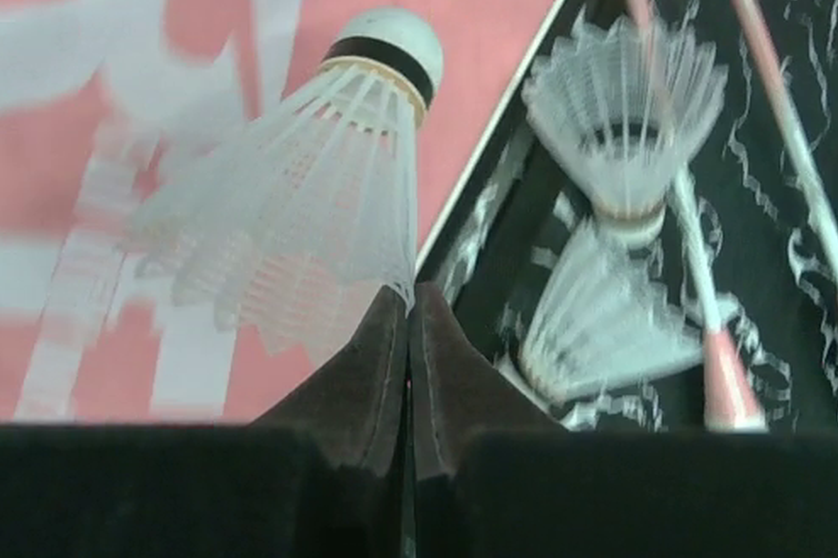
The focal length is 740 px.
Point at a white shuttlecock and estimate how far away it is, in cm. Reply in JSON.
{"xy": [620, 121], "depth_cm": 27.3}
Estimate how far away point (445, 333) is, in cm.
11.4
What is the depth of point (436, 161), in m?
0.26
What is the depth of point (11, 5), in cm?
21.2
